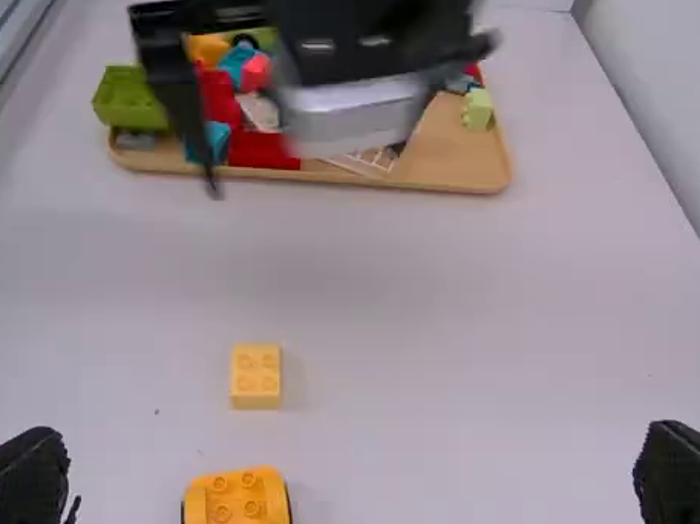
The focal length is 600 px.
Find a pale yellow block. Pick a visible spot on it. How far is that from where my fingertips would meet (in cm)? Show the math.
Where the fingertips would meet: at (357, 458), depth ≈ 9.5 cm
Pale yellow block: at (256, 362), depth ≈ 40.1 cm
Ahead = object depth − fingertip depth = 40.1 − 9.5 = 30.6 cm
Right of the fingertips ≈ -6.5 cm
Down from the fingertips ≈ 4.8 cm
Total distance = √(ahead² + right² + down²) = √(30.6² + (-6.5)² + 4.8²) = 31.6 cm
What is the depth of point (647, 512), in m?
0.093
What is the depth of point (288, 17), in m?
0.190
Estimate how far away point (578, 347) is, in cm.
46.4
